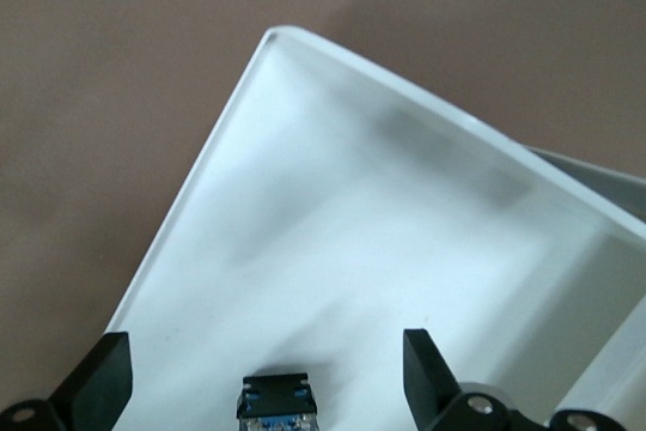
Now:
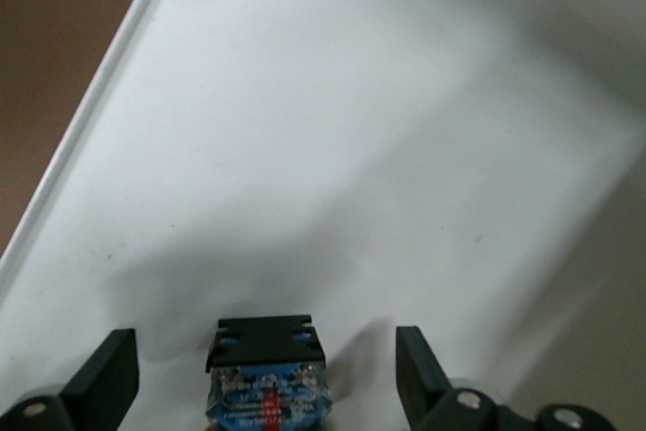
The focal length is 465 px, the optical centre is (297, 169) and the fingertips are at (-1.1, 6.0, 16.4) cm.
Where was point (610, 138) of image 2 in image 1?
[518, 250]
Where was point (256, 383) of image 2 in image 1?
[270, 428]
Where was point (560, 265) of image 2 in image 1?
[485, 336]
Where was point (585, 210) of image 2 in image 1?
[501, 299]
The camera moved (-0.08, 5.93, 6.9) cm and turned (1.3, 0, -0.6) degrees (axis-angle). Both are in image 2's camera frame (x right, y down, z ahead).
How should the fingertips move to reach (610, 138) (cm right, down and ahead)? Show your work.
In image 1: (518, 250)
Lens distortion: small
Corrected for the turn = (518, 250) rotated by (-1.3, 0, 0.6) degrees = (518, 263)
Disparity in y = 263 - 138 = 125 px
Pixels from centre = 263 - 169 = 94 px
Depth = (focal length * move down - pixels from centre * move ahead) / disparity = (465 * 5.93 - 94 * 6.9) / 125 = (2757.45 - 648.6) / 125 = 2108.85 / 125 = 16.9 cm
Right of the camera ~ 11.6 cm
Down from the camera ~ -1.1 cm
Offset = (right, down, depth) - fingertips = (11.6, -1.1, 16.9) - (-1.1, 6.0, 16.4) = (12.7, -7.1, 0.5) cm
Between the fingers? no
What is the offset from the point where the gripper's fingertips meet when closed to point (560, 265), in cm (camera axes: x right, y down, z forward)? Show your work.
In image 1: (485, 336)
Lens distortion: small
Corrected for the turn = (485, 336) rotated by (-1.3, 0, 0.6) degrees = (485, 350)
Disparity in y = 350 - 265 = 85 px
Pixels from centre = 350 - 169 = 181 px
Depth = (focal length * move down - pixels from centre * move ahead) / disparity = (465 * 5.93 - 181 * 6.9) / 85 = (2757.45 - 1248.9) / 85 = 1508.55 / 85 = 17.7 cm
Right of the camera = (x - centre x) * depth / focal length = (560 - 297) * 17.7 / 465 = 10.0 cm
Down from the camera = (y - centre y) * depth / focal length = (265 - 169) * 17.7 / 465 = 3.7 cm
Offset = (right, down, depth) - fingertips = (10.0, 3.7, 17.7) - (-1.1, 6.0, 16.4) = (11.1, -2.3, 1.3) cm
Between the fingers? no
